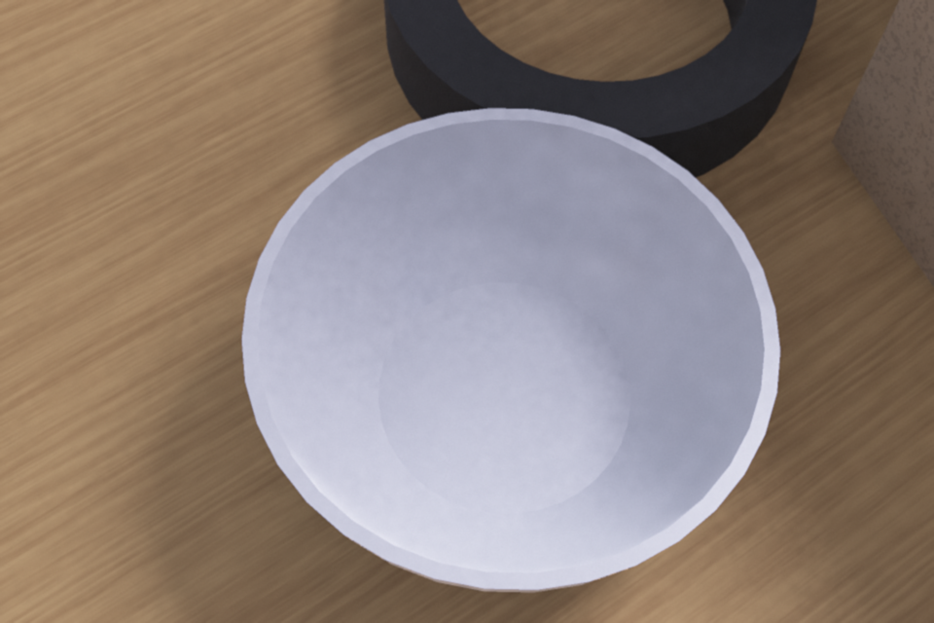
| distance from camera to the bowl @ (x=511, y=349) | 27.1 centimetres |
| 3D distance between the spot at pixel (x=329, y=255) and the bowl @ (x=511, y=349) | 4.6 centimetres |
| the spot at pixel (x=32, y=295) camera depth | 28.1 centimetres |
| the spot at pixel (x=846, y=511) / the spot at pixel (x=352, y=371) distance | 11.2 centimetres |
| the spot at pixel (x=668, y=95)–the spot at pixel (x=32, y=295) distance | 15.6 centimetres |
